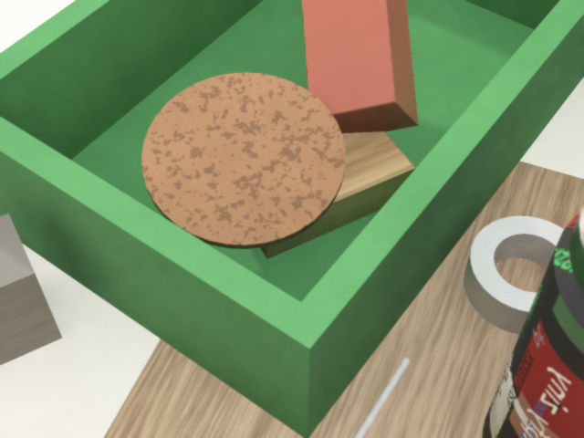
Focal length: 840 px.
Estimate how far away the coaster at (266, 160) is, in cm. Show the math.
Real span ≈ 8.9 cm
Endpoints: (142, 160), (345, 160)
Span in the image = 345 − 142 = 203 px
Distance from the camera = focal length × real span / span in the image = 840 × 8.9 / 203 = 36.8 cm
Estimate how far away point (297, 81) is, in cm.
47.2
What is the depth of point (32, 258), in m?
0.402
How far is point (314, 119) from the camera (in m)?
0.382
